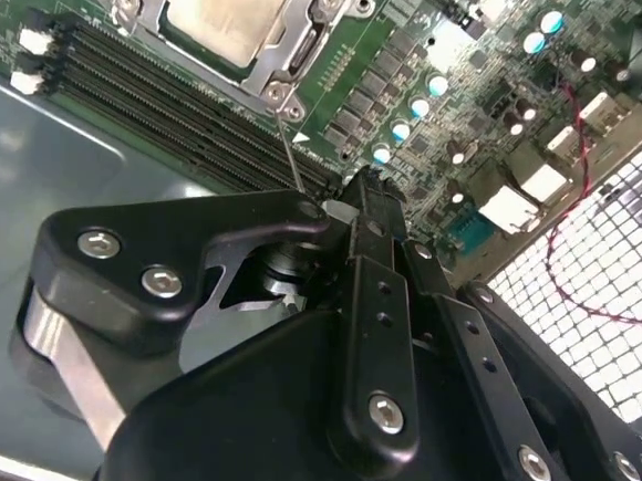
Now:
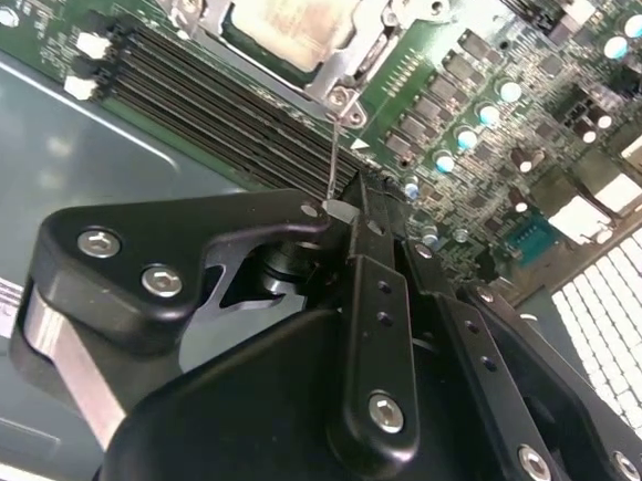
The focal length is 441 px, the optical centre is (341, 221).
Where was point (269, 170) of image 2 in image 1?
[216, 163]
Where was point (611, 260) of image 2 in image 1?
[537, 248]
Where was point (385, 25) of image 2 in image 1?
[314, 22]
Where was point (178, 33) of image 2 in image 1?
[119, 30]
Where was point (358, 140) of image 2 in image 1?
[298, 134]
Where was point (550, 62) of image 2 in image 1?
[477, 57]
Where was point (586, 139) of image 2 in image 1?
[513, 132]
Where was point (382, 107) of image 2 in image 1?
[319, 101]
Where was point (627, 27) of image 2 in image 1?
[542, 23]
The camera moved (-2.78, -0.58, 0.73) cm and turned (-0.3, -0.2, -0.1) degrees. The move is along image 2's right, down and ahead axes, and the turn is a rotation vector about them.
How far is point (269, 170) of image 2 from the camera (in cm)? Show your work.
Same point in image 1: (216, 163)
Lens distortion: small
Corrected for the turn = (216, 163) rotated by (0.3, 0.2, 0.1) degrees = (218, 160)
Disparity in x = 218 - 269 = -51 px
Pixels from centre = 218 - 341 = -123 px
Depth = (focal length * move right - pixels from centre * move ahead) / disparity = (441 * (-2.78) - (-123) * 0.73) / (-51) = (-1225.98 - (-89.79)) / (-51) = -1136.19 / (-51) = 22.3 cm
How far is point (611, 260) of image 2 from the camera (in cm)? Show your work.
Same point in image 1: (537, 248)
Lens distortion: small
Corrected for the turn = (537, 248) rotated by (0.3, 0.2, 0.1) degrees = (539, 246)
Disparity in x = 539 - 611 = -72 px
Pixels from centre = 539 - 341 = 198 px
Depth = (focal length * move right - pixels from centre * move ahead) / disparity = (441 * (-2.78) - 198 * 0.73) / (-72) = (-1225.98 - 144.54) / (-72) = -1370.52 / (-72) = 19.0 cm
